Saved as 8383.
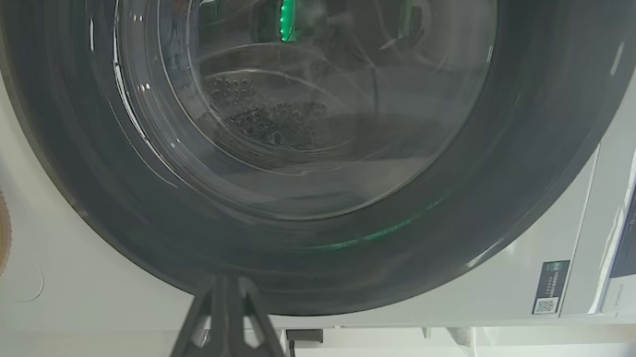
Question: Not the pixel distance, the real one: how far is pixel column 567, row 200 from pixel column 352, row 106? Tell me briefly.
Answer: About 213 millimetres.

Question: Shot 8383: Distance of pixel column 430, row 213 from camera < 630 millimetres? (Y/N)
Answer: Y

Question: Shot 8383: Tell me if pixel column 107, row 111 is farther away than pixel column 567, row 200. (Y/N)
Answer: N

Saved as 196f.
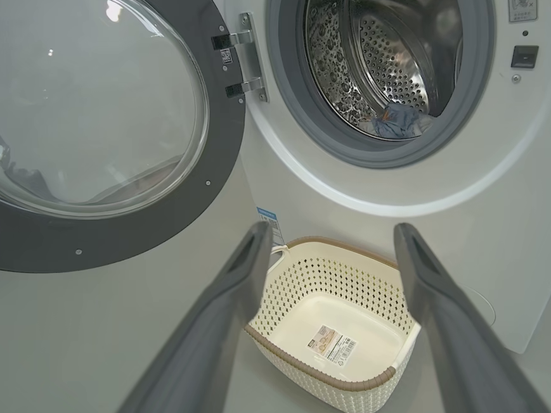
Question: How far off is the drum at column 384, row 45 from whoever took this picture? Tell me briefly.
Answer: It's about 738 millimetres away.

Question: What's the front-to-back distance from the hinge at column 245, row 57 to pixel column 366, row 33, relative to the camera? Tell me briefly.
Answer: Roughly 229 millimetres.

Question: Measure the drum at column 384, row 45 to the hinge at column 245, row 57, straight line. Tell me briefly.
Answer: 393 millimetres

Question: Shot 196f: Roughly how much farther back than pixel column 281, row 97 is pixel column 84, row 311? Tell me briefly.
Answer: Estimated 248 millimetres.

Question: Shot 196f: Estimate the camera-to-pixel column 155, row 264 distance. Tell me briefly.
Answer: Around 908 millimetres.

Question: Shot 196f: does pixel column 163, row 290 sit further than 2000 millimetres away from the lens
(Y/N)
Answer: N

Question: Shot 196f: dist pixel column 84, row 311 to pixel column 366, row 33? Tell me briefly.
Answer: About 970 millimetres, straight-line.

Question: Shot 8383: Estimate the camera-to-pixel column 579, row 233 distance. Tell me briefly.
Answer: Estimated at 480 millimetres.

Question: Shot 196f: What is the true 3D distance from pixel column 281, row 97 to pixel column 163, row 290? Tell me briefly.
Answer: Somewhere around 556 millimetres.

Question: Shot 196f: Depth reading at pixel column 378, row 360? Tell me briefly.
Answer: Pixel column 378, row 360 sits about 518 millimetres away.

